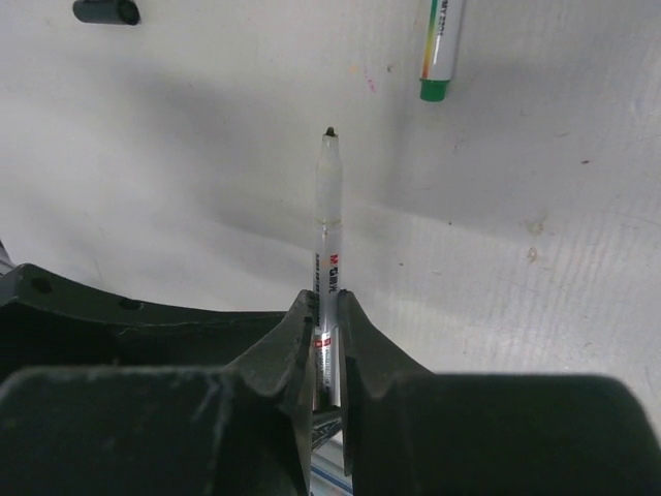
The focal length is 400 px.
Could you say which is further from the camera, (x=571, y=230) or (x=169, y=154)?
(x=169, y=154)

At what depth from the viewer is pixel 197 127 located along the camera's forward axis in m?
0.22

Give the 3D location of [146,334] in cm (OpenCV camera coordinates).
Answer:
(-7.6, 3.4, 16.3)

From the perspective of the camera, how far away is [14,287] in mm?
139

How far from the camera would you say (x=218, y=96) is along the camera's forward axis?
0.664ft

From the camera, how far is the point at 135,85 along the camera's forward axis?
0.754 ft

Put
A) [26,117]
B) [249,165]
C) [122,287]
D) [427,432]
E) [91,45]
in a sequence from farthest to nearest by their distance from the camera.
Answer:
[122,287] > [26,117] > [91,45] > [249,165] > [427,432]

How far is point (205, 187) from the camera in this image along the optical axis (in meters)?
0.24

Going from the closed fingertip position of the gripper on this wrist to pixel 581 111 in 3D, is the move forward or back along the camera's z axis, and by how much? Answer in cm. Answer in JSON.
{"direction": "back", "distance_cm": 2.1}

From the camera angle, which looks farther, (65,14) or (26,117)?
(26,117)

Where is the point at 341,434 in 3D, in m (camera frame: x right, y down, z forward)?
(0.007, 0.134, 0.292)

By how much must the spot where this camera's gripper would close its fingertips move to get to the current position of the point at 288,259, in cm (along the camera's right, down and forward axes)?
(-2.4, -1.2, 8.3)

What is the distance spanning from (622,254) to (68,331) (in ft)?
0.67

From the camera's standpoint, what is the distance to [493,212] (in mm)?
158

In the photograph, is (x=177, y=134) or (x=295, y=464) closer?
(x=295, y=464)

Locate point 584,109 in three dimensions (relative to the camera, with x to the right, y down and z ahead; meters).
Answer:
(0.081, -0.045, 0.128)

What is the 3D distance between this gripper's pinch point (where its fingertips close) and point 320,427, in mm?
51

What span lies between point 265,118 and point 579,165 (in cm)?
13.5

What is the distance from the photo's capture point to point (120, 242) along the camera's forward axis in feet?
1.07

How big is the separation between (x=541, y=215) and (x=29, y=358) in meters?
0.19

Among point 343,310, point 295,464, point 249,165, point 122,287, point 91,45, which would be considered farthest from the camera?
point 122,287

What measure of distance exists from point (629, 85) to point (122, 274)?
0.37m

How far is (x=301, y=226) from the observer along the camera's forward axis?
215 millimetres

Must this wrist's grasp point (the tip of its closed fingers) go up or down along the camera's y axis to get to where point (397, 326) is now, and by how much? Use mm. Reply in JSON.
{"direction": "down", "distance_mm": 22}

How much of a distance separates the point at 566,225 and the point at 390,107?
8.0cm

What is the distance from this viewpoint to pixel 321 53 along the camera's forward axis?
6.45 inches

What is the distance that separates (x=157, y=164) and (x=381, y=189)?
0.507 ft
